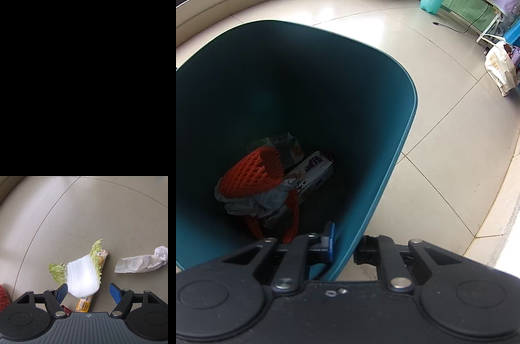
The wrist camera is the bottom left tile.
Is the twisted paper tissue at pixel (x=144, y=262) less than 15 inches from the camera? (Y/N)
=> Y
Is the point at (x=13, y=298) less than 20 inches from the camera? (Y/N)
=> Y
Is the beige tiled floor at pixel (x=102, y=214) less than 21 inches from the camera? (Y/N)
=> Y
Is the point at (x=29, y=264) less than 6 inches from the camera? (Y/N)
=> N
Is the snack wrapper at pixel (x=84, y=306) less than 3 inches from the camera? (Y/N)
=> N
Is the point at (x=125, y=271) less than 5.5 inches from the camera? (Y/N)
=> N
